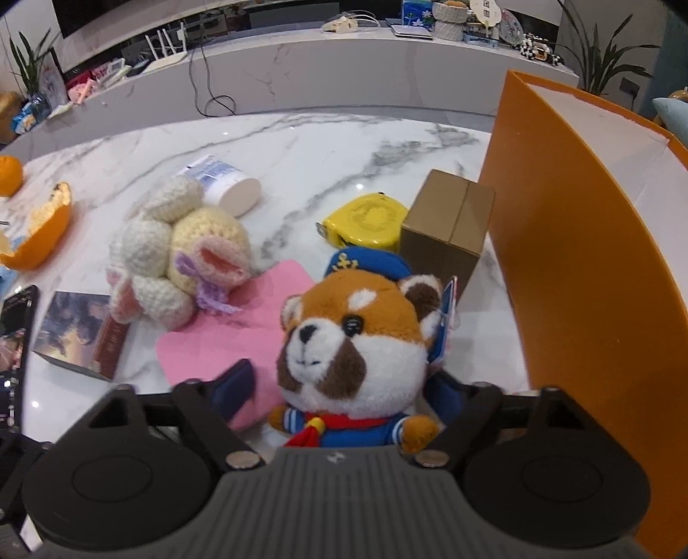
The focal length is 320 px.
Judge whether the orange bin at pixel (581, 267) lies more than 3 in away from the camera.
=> Yep.
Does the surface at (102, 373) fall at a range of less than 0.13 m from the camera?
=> Nope.
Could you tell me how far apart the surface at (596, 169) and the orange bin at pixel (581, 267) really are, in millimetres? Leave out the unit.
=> 45
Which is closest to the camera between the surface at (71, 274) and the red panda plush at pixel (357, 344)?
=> red panda plush at pixel (357, 344)
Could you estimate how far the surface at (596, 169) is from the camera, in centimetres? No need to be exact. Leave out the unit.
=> 10
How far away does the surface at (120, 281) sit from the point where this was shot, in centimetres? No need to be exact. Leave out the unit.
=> 16
